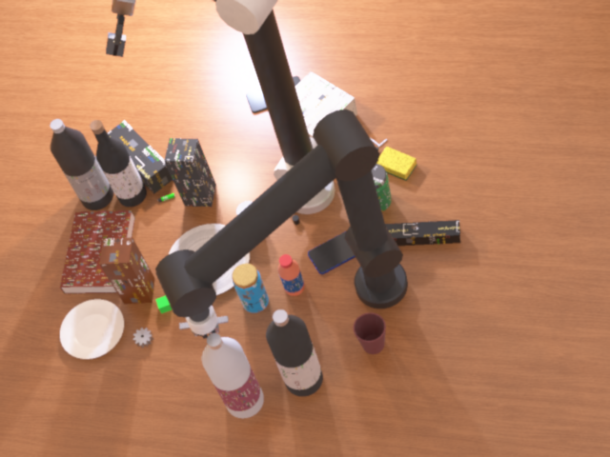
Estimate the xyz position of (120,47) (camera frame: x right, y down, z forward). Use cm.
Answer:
(-43.5, -42.8, 262.3)

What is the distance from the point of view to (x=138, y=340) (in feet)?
8.575

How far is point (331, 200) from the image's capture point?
2.748 metres

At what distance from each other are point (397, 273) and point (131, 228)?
0.694 metres

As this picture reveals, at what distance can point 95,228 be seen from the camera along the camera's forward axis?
278.4 centimetres

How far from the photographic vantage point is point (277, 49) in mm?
2294

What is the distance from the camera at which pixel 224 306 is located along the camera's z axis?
104.24 inches

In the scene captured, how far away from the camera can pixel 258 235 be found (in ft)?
7.111

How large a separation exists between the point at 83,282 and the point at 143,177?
0.313 metres

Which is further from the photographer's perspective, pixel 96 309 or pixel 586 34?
pixel 586 34

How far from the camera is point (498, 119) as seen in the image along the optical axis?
2.808 meters

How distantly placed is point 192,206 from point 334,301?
0.467 m

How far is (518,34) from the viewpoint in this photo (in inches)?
115.81

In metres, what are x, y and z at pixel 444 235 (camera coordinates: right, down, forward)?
(0.328, 0.017, 2.611)

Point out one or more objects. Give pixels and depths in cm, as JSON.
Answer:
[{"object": "cup", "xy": [370, 332], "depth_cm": 253.6}]

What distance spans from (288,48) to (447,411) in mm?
1144

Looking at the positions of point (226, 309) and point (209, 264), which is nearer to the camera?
point (209, 264)

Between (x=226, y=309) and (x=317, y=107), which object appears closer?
(x=226, y=309)
